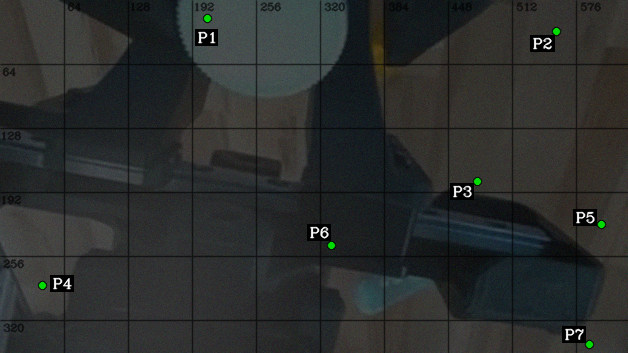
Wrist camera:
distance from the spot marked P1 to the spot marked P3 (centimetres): 32.3
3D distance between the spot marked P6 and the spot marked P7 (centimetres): 41.4
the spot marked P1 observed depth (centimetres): 9.4
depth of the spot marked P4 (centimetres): 56.4
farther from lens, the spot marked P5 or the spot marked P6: spot marked P5
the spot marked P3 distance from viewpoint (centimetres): 39.0
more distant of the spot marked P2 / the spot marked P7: spot marked P7
